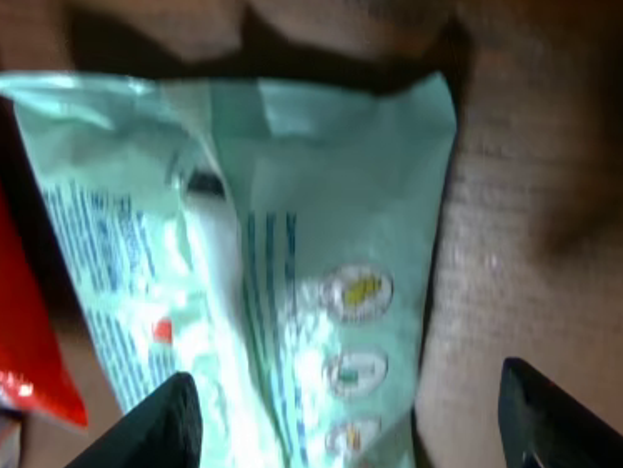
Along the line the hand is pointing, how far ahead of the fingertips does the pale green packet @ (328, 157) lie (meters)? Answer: 0.012m
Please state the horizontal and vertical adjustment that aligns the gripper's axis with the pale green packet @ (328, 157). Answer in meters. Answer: 0.001m left and 0.043m up
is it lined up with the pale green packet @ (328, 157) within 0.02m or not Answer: no
